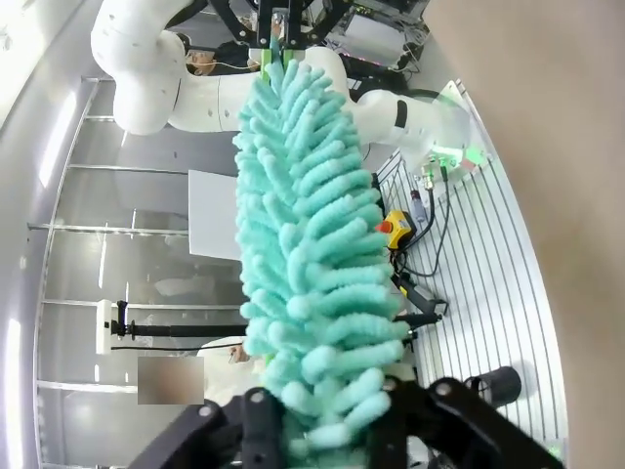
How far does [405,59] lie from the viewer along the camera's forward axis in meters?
1.93

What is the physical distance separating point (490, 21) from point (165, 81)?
550 mm

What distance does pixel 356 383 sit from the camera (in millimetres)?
97

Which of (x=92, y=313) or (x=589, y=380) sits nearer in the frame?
(x=589, y=380)

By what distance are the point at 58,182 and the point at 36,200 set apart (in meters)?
0.27

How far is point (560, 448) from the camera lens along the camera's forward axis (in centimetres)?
43.4

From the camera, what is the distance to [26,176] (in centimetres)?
199.6

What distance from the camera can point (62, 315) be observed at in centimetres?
203.0

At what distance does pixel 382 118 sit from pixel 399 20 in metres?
1.63

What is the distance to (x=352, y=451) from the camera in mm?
87

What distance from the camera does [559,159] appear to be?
0.38 meters

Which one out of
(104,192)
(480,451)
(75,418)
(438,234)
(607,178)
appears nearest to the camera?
(480,451)

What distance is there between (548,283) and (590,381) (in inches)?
5.78

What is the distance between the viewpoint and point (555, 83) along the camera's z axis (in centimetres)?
37.2

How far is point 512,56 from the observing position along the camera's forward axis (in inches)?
17.28

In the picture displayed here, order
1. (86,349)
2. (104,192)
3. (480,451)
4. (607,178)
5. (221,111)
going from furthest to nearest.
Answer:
(104,192) → (86,349) → (221,111) → (607,178) → (480,451)

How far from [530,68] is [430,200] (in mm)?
451

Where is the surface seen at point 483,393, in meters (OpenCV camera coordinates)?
(0.315, 0.278, 0.553)

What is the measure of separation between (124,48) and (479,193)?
0.71m

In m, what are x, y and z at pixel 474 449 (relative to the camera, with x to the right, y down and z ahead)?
(0.044, 0.057, 0.077)

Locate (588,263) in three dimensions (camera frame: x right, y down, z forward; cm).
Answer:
(34.2, 2.6, 34.0)

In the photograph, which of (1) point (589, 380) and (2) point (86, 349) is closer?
(1) point (589, 380)
